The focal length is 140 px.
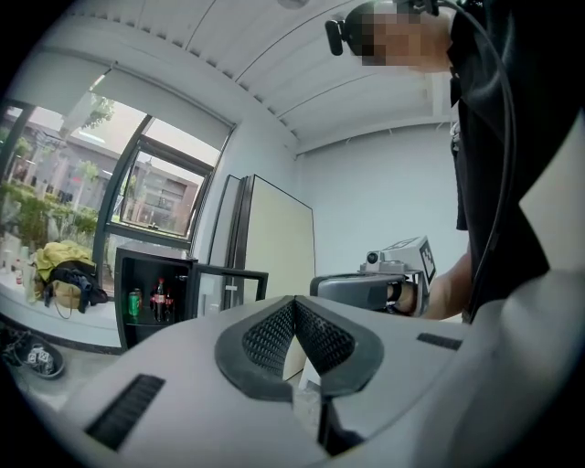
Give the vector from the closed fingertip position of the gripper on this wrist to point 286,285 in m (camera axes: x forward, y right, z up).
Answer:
(1.039, -0.062, -0.418)

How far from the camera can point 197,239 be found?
1146 mm

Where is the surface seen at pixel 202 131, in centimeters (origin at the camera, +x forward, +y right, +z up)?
(116.0, -99.8, 111.3)

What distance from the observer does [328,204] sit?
161.6 cm

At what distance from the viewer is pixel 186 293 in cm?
55.0

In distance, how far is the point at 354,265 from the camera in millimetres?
1297

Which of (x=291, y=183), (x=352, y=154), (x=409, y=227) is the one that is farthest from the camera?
(x=291, y=183)

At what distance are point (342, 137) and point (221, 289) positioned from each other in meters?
2.069

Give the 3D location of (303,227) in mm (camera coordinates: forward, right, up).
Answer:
(1495, 112, 48)

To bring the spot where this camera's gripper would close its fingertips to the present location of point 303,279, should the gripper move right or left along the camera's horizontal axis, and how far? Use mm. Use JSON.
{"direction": "right", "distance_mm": 105}

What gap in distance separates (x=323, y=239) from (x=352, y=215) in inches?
16.82

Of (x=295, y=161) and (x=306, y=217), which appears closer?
(x=306, y=217)

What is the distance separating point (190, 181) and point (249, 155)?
72.3cm

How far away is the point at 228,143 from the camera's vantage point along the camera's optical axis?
4.536 ft

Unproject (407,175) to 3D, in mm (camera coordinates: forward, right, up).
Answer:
(1132, 1192, 590)

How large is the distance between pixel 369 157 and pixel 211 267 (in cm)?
186.6

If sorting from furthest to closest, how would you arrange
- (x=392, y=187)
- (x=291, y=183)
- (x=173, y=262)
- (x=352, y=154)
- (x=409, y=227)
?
1. (x=291, y=183)
2. (x=352, y=154)
3. (x=392, y=187)
4. (x=409, y=227)
5. (x=173, y=262)

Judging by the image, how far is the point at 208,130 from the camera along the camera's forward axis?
1.215m

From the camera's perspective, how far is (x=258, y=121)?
58.17 inches

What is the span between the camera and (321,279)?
127 millimetres

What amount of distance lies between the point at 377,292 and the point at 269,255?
3.259 feet

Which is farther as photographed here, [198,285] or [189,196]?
[189,196]

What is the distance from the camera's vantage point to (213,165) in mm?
1372

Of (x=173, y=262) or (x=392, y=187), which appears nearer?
(x=173, y=262)

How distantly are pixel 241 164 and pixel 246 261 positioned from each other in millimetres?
1059

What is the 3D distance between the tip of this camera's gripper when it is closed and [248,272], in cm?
62.3

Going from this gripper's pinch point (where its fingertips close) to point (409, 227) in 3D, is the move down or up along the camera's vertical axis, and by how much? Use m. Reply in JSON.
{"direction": "up", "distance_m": 0.094}
